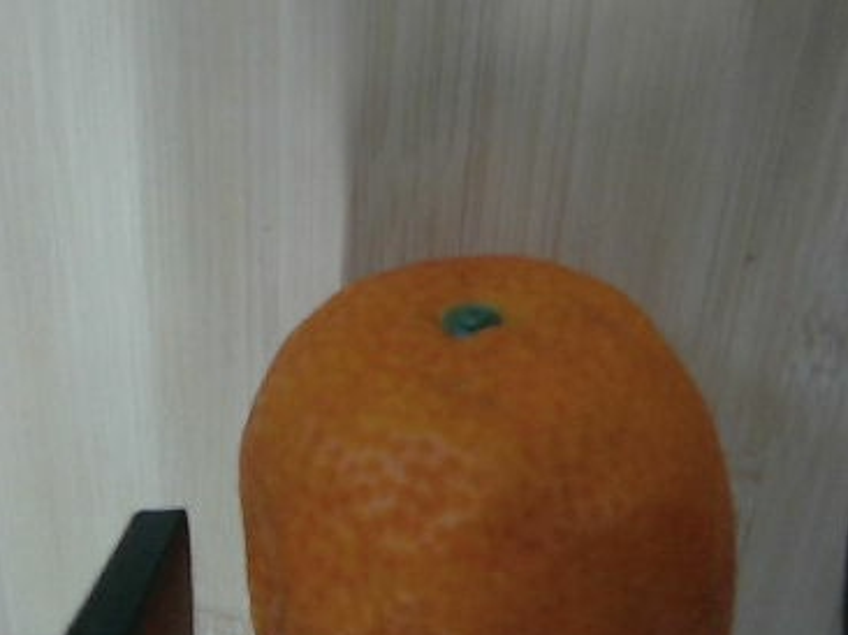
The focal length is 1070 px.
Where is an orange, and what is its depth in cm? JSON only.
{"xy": [490, 517], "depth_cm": 12.8}
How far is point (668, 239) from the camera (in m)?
0.17
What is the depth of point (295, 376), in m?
0.15
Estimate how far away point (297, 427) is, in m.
0.14
